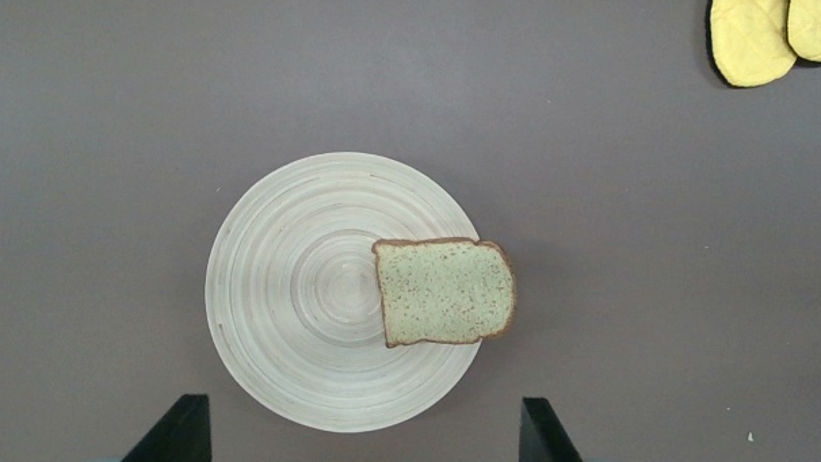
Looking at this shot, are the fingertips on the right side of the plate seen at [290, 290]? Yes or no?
yes

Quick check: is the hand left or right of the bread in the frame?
left

